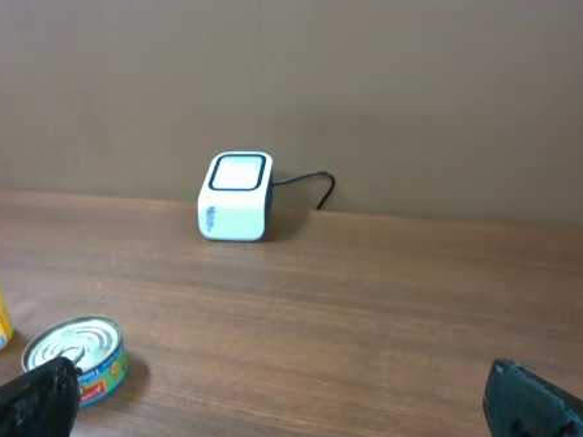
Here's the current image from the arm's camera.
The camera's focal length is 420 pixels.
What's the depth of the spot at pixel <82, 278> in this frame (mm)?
488 mm

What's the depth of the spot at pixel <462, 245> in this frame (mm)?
532 mm

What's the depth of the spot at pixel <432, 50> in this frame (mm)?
535 mm

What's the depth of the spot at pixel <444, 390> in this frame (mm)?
324 mm

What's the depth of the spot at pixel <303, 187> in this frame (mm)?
654 mm

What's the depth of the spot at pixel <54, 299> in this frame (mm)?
450 mm

